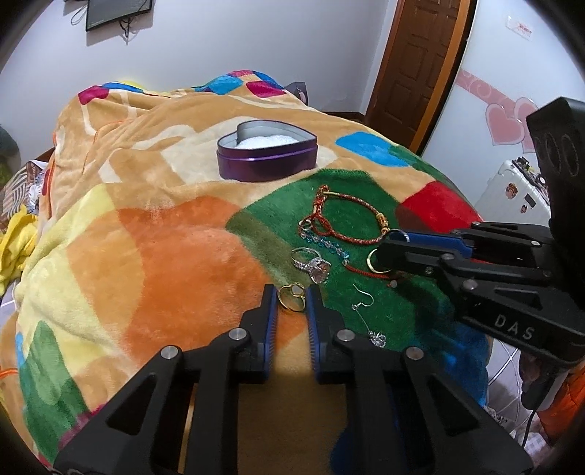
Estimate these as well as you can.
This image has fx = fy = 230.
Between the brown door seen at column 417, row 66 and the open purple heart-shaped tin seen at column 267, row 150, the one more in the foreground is the open purple heart-shaped tin.
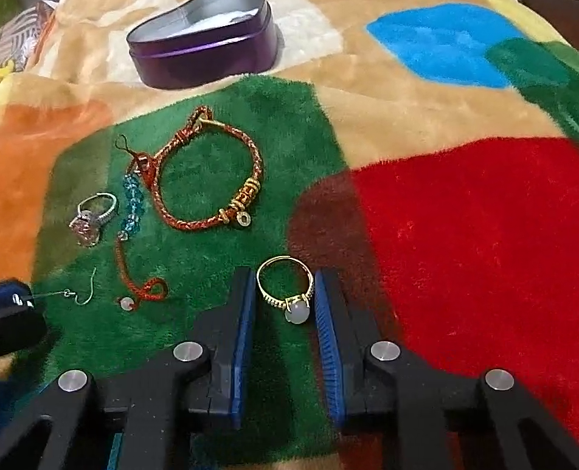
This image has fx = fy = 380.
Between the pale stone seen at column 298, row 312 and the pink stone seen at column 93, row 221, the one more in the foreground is the pale stone.
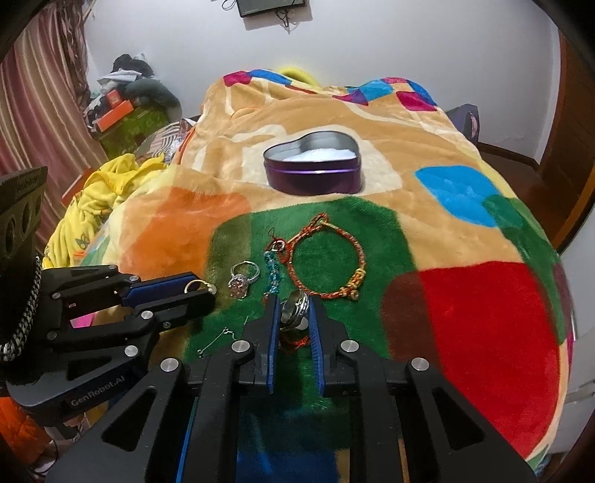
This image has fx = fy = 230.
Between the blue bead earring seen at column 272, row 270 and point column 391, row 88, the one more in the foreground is the blue bead earring seen at column 272, row 270.
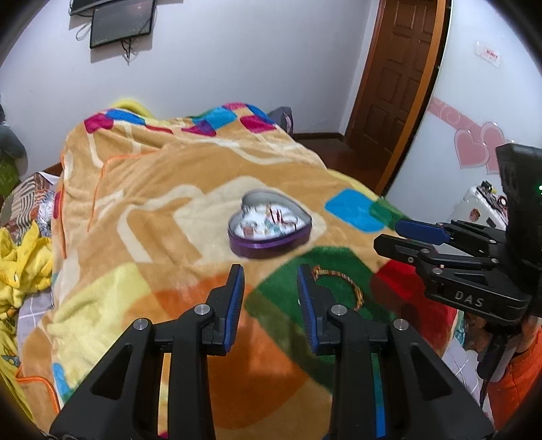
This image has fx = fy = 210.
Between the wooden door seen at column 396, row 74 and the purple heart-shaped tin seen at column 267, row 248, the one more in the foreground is the purple heart-shaped tin.
